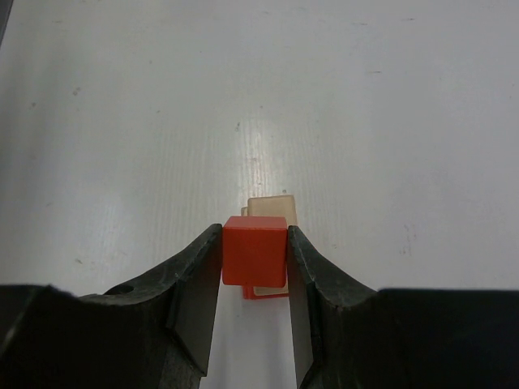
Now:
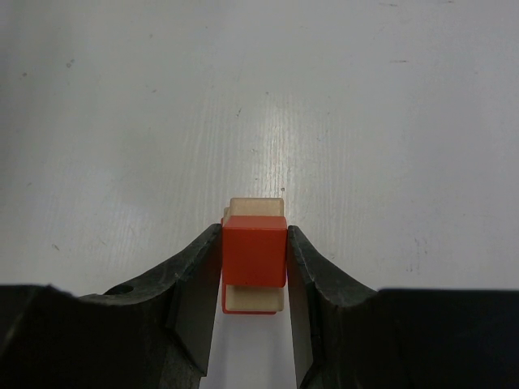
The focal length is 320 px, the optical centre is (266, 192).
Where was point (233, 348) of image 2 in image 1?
[254, 337]
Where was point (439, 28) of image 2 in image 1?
[405, 42]
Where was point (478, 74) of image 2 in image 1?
[442, 79]
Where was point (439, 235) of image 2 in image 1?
[424, 220]
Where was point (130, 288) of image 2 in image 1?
on the gripper
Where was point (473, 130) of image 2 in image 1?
[443, 127]
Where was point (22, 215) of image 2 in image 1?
[43, 234]
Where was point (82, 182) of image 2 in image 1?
[98, 199]
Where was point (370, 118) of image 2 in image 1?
[354, 123]
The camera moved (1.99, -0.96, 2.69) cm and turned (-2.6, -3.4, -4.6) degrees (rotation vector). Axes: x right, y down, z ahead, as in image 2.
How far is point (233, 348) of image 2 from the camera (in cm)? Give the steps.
In image 1: (254, 337)
Lens distortion: small
Corrected for the turn = (254, 337) rotated by (2.6, 3.4, 4.6) degrees = (262, 319)
Disparity in x = 262 - 233 = 29 px
Pixels from centre = 262 - 266 = -4 px
Depth = (focal length * move right - pixels from centre * move ahead) / disparity = (320 * 1.99 - (-4) * 2.69) / 29 = (636.8 - (-10.76)) / 29 = 647.56 / 29 = 22.3 cm
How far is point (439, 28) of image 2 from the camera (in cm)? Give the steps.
In image 1: (405, 42)
Lens distortion: small
Corrected for the turn = (405, 42) rotated by (2.6, 3.4, 4.6) degrees = (445, 32)
Disparity in x = 445 - 439 = 6 px, too small to triangulate
Estimated depth ≈ 29.7 cm
